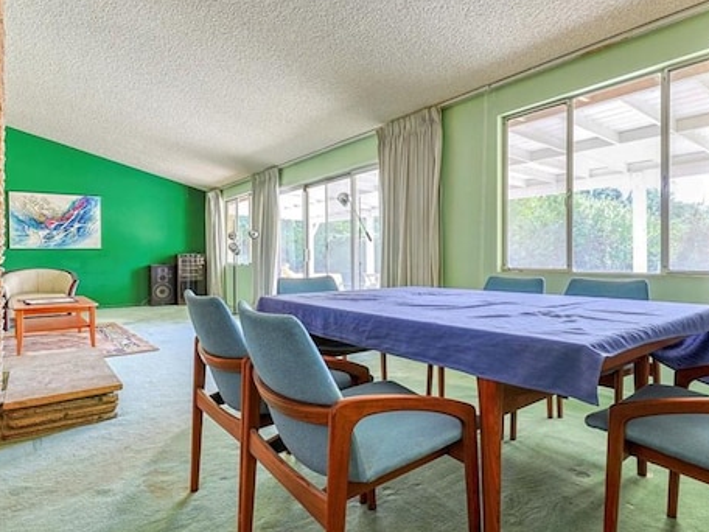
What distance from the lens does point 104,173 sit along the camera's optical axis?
28.9 feet

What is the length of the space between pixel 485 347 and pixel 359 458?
423 mm

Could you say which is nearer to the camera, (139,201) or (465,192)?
(465,192)

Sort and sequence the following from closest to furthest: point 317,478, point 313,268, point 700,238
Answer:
point 317,478
point 700,238
point 313,268

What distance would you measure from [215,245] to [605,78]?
7.93 meters

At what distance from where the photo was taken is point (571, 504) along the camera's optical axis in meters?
1.50

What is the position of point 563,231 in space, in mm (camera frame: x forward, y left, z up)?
(3209, -1682, 282)

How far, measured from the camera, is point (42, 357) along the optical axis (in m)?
3.24

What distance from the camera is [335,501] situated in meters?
0.98

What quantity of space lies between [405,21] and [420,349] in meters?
2.46

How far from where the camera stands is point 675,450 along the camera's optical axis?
0.98 meters

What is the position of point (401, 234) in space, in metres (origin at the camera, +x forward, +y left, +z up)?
(4.51, -0.53, 0.34)

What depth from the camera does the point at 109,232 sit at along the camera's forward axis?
29.0 feet

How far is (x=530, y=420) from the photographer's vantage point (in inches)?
92.3

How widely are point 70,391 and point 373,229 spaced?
3.66 m

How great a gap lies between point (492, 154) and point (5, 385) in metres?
3.78

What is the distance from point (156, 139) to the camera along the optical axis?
22.4 ft

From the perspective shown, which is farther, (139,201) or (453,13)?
(139,201)

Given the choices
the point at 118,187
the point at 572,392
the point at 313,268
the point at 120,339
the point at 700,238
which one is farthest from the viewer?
the point at 118,187

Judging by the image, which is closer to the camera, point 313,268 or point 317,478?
point 317,478

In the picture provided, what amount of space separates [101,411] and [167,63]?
3.17 m

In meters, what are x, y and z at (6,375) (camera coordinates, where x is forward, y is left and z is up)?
(2.89, 2.08, -0.67)

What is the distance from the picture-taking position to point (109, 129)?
6906 mm
